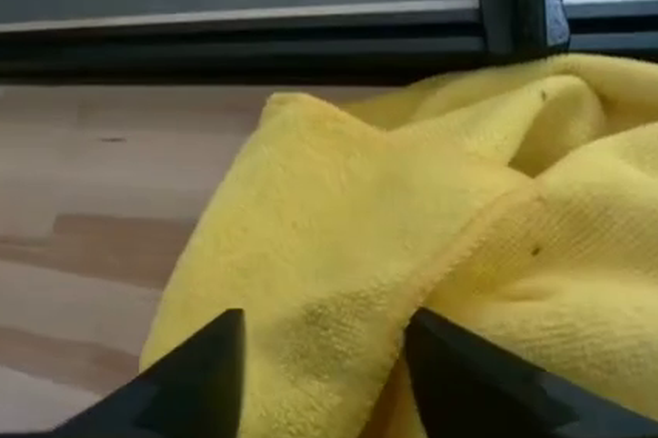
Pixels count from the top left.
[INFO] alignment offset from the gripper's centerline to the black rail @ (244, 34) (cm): left by 3, then up by 6
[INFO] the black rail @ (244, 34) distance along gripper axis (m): 0.14
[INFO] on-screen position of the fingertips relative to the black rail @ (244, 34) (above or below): below
